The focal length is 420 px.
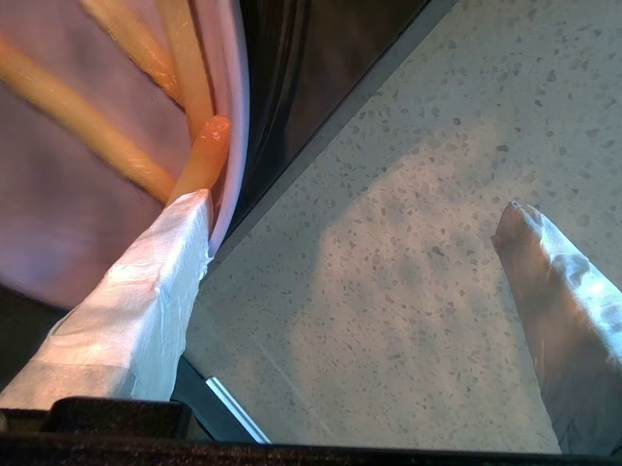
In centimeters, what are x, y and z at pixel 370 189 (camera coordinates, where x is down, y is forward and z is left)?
(-2.0, 19.2, -2.8)

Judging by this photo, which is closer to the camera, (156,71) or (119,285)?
(119,285)

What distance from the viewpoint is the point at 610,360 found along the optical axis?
7.4cm

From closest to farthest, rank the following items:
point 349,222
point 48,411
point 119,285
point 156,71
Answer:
point 48,411
point 119,285
point 156,71
point 349,222

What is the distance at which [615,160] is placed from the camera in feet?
0.467

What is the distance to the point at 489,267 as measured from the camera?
18.3cm

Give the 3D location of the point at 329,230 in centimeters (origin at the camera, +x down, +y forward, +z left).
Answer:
(-0.1, 21.3, -1.0)

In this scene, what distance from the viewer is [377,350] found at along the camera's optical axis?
0.767 feet

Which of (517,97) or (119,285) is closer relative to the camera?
(119,285)

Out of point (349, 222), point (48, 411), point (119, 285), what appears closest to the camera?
point (48, 411)

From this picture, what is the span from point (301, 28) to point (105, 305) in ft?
0.280

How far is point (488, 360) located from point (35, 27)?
22.8 cm

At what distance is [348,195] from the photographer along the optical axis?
198 millimetres

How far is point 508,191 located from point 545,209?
0.61 inches

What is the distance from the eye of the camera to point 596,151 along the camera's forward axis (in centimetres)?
14.4

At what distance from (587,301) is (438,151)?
98mm

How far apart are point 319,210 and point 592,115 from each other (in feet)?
0.390

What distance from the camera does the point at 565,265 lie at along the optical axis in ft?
0.305

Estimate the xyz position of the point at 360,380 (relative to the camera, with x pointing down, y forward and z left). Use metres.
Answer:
(0.090, 0.251, -0.030)

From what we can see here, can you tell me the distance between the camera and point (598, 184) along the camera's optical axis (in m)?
0.148

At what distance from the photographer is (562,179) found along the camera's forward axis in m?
0.153

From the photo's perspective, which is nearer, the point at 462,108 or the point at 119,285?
the point at 119,285

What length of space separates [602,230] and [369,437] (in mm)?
191
